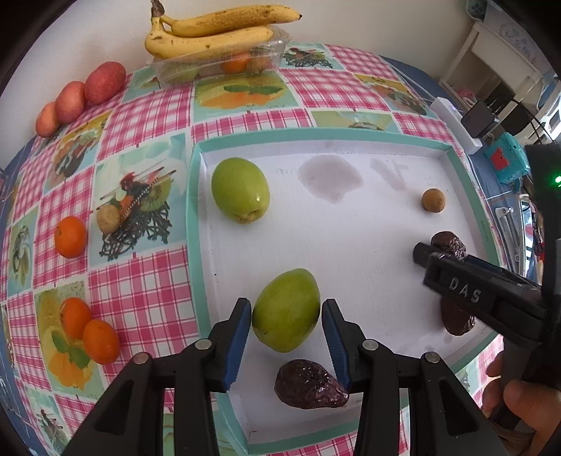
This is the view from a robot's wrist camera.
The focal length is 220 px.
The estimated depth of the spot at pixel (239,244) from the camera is 0.154 m.
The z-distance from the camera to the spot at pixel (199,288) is 0.123 m.
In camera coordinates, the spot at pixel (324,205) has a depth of 0.170 m.
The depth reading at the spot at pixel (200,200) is 0.149 m.
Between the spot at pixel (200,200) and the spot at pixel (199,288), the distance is 0.066 m.
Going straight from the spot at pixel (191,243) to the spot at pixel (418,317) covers 0.186 m.
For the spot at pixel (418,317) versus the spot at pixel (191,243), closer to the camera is the spot at pixel (191,243).
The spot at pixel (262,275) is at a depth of 0.149 m.
